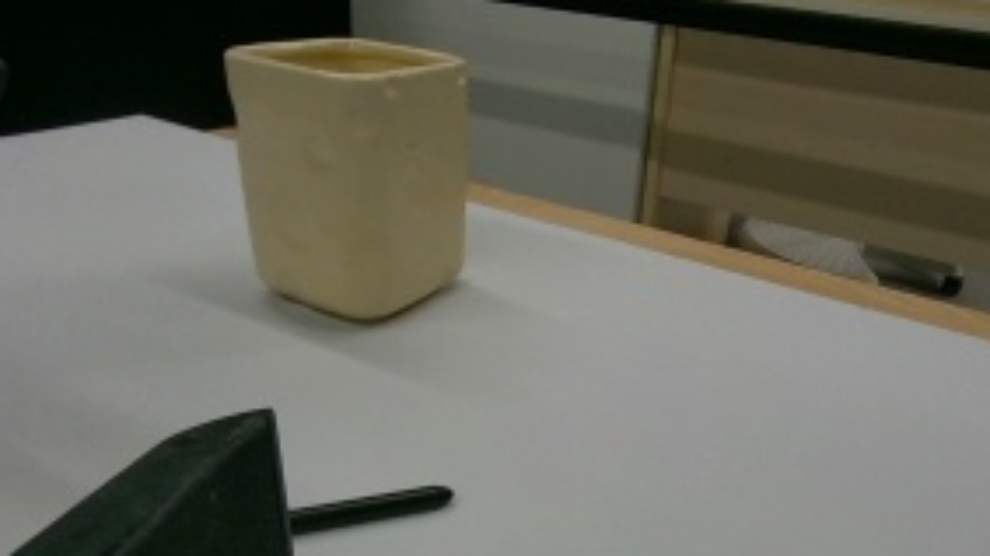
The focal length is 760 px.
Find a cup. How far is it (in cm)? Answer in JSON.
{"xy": [351, 106], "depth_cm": 29.2}
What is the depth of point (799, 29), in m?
1.021
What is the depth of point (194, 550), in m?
0.070
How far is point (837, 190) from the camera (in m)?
1.402
